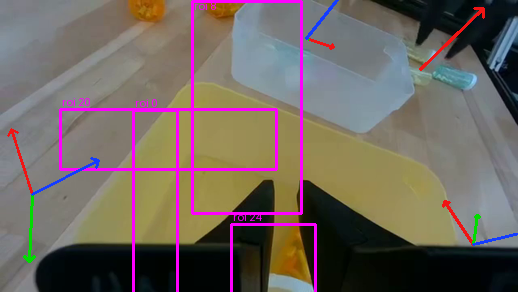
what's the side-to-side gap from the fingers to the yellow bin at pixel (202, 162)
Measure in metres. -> left: 0.059 m
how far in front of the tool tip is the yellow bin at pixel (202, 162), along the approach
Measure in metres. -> 0.105 m
